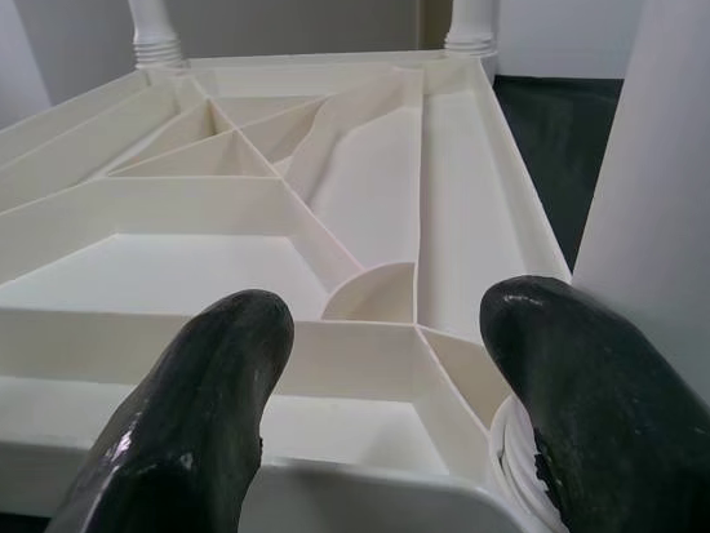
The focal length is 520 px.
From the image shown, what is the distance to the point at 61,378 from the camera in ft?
0.523

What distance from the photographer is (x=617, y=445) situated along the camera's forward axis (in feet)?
0.207

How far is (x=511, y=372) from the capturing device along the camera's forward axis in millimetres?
90

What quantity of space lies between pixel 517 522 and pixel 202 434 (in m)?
0.058

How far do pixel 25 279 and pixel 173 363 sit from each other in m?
0.179

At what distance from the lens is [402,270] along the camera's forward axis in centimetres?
16.9

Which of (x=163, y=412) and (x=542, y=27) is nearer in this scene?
(x=163, y=412)

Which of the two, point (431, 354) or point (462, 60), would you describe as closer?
point (431, 354)

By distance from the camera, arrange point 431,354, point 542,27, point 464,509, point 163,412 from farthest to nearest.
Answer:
point 542,27 → point 431,354 → point 464,509 → point 163,412

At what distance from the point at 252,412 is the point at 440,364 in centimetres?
7.2

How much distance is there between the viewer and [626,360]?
0.067 metres

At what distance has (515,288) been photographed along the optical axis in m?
0.092

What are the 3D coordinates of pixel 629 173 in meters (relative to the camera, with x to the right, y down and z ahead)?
(0.040, -0.014, 0.076)

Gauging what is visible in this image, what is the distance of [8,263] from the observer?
209mm

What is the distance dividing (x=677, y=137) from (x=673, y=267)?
18mm

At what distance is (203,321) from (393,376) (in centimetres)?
7.4

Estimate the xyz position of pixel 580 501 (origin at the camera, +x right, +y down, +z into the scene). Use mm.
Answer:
(30, 31, 70)

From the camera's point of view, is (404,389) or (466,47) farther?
(466,47)

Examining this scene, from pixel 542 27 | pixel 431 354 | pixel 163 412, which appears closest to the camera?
pixel 163 412

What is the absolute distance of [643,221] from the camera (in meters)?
0.075

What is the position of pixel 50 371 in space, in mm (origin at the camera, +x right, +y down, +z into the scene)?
(-93, 32, 159)

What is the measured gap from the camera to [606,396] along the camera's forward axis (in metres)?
0.066
